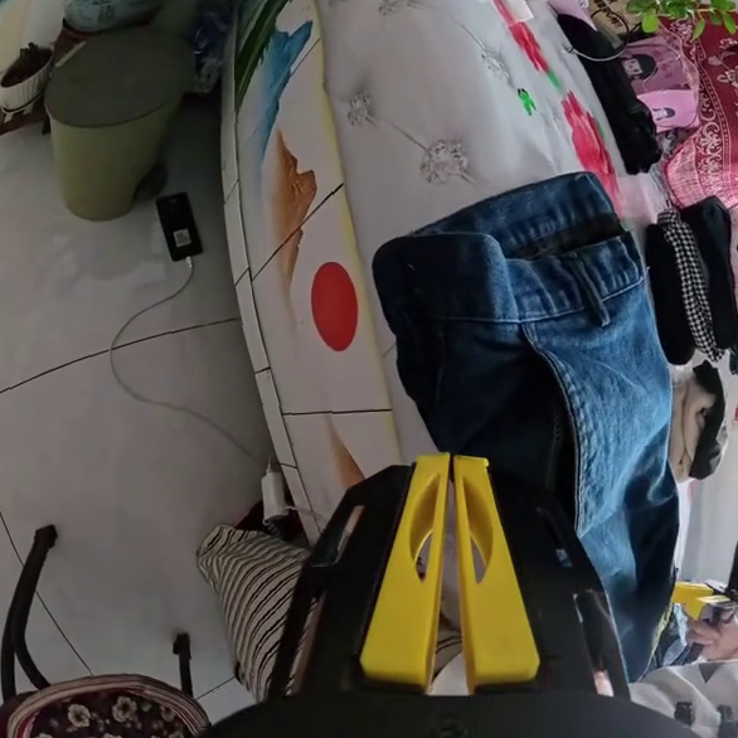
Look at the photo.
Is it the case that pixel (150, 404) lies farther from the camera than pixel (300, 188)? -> Yes
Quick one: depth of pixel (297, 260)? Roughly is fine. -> 44 cm
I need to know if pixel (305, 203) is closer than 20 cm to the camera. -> No
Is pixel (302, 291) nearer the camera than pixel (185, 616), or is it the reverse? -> Pixel (302, 291)
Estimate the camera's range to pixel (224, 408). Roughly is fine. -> 88 cm
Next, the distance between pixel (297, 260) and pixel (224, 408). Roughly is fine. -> 57 cm
